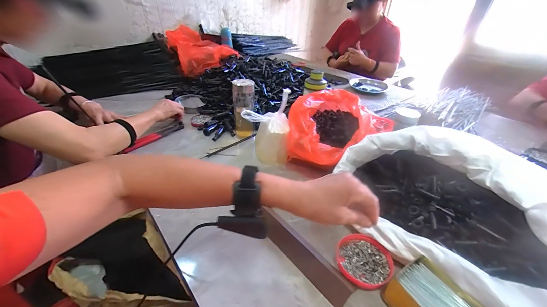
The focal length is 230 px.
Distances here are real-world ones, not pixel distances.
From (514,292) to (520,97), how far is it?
1.055 m

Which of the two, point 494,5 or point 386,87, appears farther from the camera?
point 494,5

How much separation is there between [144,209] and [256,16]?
157.1cm

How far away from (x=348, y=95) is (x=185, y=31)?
1076mm

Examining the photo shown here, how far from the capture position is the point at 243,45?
63.47 inches

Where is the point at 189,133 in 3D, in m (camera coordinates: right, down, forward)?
(-0.279, -0.065, 0.772)

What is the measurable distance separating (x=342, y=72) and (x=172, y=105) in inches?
40.30

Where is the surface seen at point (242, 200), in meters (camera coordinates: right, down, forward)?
(-0.042, 0.064, 0.317)

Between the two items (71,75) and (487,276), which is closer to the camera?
(487,276)

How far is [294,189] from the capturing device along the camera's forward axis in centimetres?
31.5

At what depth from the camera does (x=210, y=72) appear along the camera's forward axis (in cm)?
108.0

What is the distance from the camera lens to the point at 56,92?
2.719ft

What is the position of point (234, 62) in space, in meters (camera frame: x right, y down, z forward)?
(-0.183, -0.427, 1.092)

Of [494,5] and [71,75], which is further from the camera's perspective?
[494,5]

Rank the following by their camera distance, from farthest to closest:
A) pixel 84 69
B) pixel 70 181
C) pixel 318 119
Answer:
pixel 84 69 > pixel 318 119 > pixel 70 181

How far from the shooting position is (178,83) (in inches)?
43.52

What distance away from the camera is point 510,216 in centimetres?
36.4

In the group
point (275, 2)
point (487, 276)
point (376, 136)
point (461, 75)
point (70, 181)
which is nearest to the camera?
point (70, 181)

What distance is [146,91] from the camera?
1.065m

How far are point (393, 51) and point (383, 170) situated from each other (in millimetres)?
1217

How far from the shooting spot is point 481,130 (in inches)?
32.45

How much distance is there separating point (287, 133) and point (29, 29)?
701 mm

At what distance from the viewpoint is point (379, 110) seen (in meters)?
0.961
